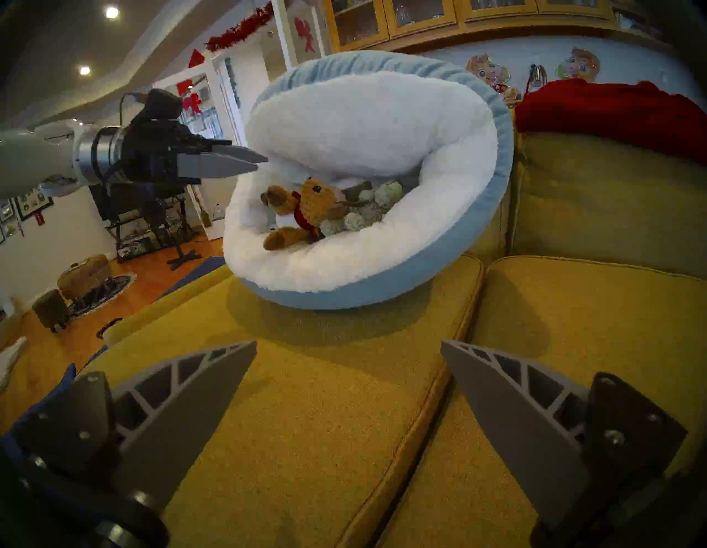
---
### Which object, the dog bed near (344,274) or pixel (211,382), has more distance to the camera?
dog bed near (344,274)

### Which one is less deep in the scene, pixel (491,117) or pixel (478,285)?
pixel (491,117)

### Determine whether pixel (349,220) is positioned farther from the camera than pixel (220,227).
No.

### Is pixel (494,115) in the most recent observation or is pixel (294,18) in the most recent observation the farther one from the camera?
pixel (294,18) in the most recent observation

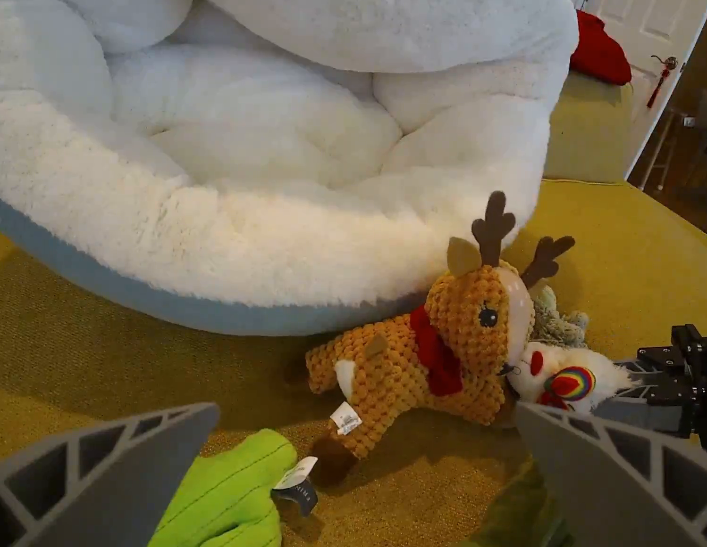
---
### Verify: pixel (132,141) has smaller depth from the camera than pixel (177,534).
No.

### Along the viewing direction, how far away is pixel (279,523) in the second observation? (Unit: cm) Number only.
22.2

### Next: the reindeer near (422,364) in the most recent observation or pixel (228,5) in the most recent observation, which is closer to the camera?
reindeer near (422,364) in the most recent observation

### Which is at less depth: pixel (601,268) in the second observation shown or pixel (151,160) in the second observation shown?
pixel (151,160) in the second observation shown

